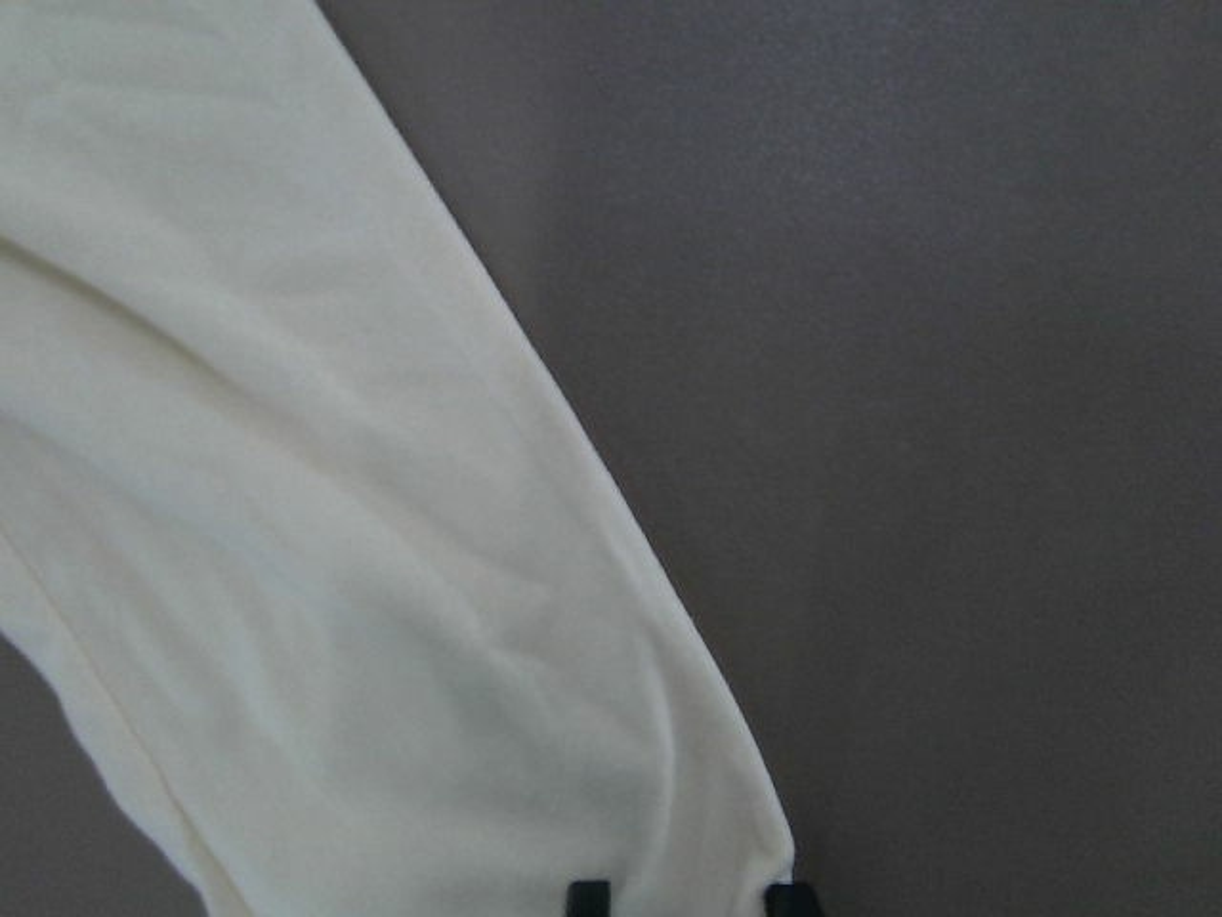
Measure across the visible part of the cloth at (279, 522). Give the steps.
Actual span ~ 11.3 cm
Edge pixels: (40, 670), (539, 362)
Span in the image = sqrt((539 - 40)**2 + (670 - 362)**2) = 586 px
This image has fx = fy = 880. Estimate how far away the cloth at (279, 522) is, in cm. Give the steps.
Distance from the camera = focal length * actual span / span in the image = 880 * 11.3 / 586 = 17.0 cm
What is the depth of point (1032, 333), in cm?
15.1
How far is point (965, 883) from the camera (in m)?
0.15
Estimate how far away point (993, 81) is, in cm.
15.1
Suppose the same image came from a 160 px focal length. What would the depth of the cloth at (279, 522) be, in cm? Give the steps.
Distance from the camera = focal length * actual span / span in the image = 160 * 11.3 / 586 = 3.1 cm
